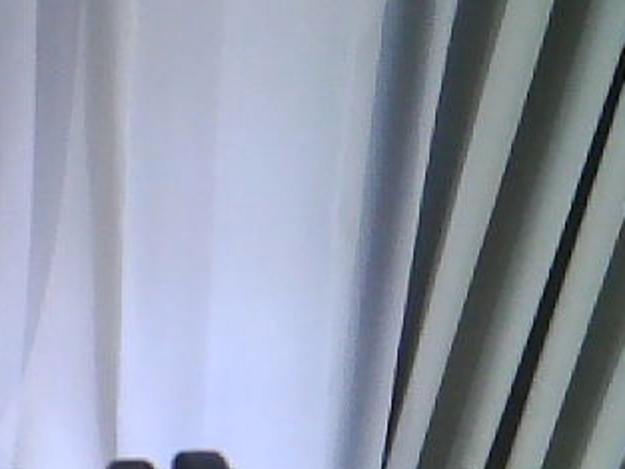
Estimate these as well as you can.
Query: Would you say the spot at pixel (96, 122) sits under 200cm away from the camera? (yes/no)
Result: yes
Query: Would you say the spot at pixel (274, 342) sits under 48cm away from the camera? (yes/no)
Result: no
Query: Would you say the spot at pixel (268, 86) sits under 70cm away from the camera? (yes/no)
Result: no
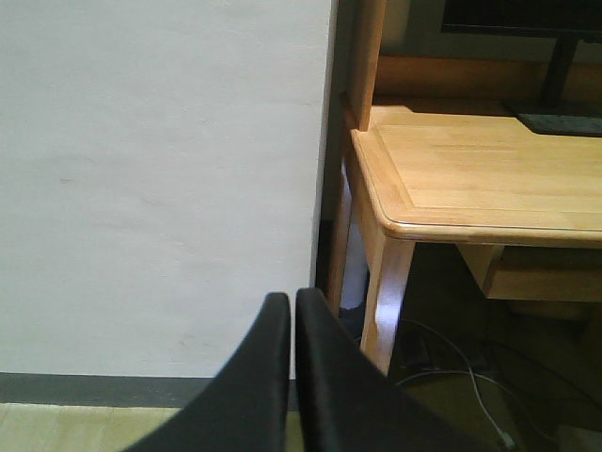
Query: Would you say the spot at pixel (541, 372) sits under 57cm away from the camera? (yes/no)
Result: no
Query: Would you say the spot at pixel (409, 354) sits under 60cm away from the camera? (yes/no)
Result: no
Query: Would you say the spot at pixel (140, 371) sits under 40cm away from the camera? (yes/no)
Result: no
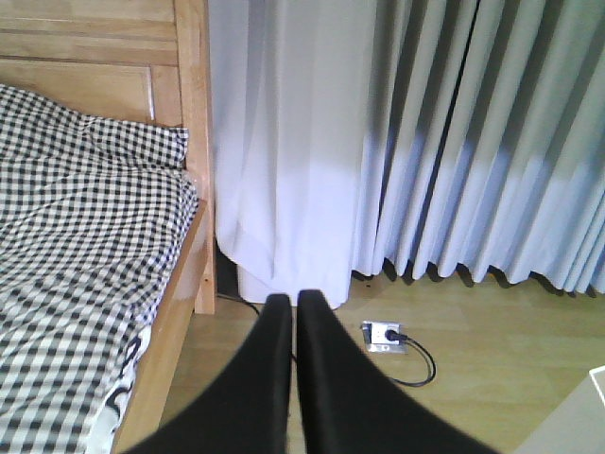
Query: Would you say the spot at pixel (117, 153) sits under 200cm away from the camera? (yes/no)
Result: yes
Query: Would you say the spot at pixel (580, 226) sits under 200cm away from the camera? (yes/no)
Result: yes
Query: Would you say the spot at pixel (119, 221) sits under 200cm away from the camera? (yes/no)
Result: yes
